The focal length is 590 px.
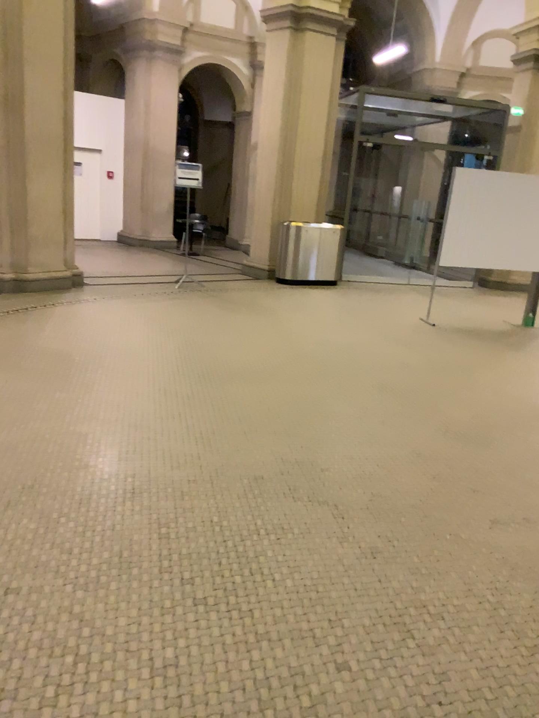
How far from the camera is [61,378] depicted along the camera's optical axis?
4.32 metres

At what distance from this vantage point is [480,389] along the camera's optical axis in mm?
4980

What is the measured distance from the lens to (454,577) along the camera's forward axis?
244cm

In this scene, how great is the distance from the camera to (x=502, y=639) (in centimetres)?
211

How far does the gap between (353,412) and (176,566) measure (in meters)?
2.13

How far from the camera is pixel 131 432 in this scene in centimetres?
353

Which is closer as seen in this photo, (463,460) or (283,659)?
(283,659)

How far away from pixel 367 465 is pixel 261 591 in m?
1.33

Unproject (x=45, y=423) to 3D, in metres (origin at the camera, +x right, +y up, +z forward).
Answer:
(-1.34, -0.43, 3.55)

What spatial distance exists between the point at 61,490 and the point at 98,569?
653mm

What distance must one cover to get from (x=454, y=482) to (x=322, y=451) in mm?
759

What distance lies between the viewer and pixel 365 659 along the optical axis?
6.44 feet

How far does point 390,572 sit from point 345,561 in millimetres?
187

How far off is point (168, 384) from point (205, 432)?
2.89 ft

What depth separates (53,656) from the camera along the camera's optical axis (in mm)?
1862

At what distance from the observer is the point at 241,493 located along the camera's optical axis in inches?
117

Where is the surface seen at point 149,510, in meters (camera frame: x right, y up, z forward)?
(-0.55, -0.73, 2.72)

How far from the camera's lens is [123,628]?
200 cm

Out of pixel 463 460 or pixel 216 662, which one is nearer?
pixel 216 662

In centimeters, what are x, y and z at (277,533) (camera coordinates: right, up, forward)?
(4, -81, 265)
